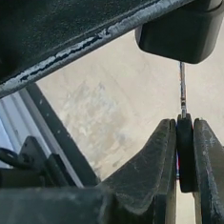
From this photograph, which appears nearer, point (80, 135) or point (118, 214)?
point (118, 214)

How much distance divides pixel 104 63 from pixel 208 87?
186 millimetres

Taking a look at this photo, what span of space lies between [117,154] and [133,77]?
8.6cm

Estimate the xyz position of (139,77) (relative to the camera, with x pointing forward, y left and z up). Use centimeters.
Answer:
(41.4, -3.1, 3.8)

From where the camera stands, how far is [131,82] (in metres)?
0.42

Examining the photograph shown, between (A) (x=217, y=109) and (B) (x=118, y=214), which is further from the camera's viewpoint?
(A) (x=217, y=109)

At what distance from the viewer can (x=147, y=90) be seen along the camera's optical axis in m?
0.40

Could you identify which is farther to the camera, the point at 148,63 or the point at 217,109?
the point at 148,63

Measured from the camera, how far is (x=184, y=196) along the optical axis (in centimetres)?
32.6

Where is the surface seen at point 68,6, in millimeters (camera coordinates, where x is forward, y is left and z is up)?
(105, 12, 29)

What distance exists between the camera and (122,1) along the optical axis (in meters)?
0.10

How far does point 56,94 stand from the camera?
574mm

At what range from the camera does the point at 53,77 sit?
59.5 cm

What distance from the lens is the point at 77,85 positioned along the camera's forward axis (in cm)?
52.9

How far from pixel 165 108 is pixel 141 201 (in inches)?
11.77

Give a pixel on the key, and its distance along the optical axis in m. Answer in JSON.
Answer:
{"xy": [184, 154], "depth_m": 0.122}

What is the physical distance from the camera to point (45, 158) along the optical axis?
54.4 centimetres

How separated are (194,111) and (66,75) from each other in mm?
272
